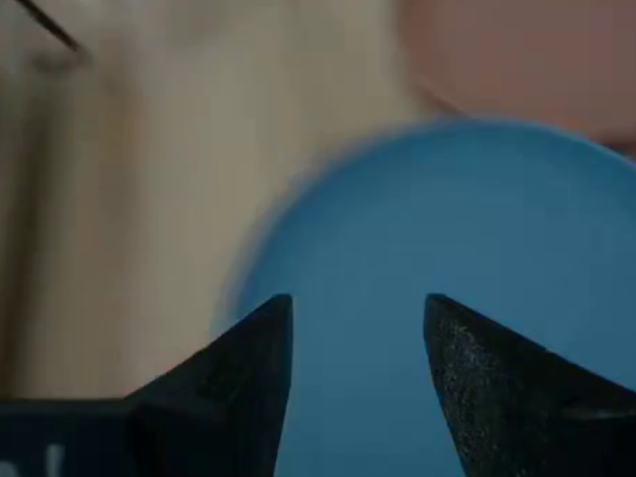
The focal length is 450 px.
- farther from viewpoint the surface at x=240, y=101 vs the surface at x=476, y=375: surface at x=240, y=101
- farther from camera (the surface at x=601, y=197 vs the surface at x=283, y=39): surface at x=283, y=39
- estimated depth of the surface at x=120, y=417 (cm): 3.5
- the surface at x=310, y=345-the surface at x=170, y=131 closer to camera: surface at x=310, y=345
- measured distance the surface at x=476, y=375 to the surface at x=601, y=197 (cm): 15.2
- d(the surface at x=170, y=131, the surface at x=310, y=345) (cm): 16.3
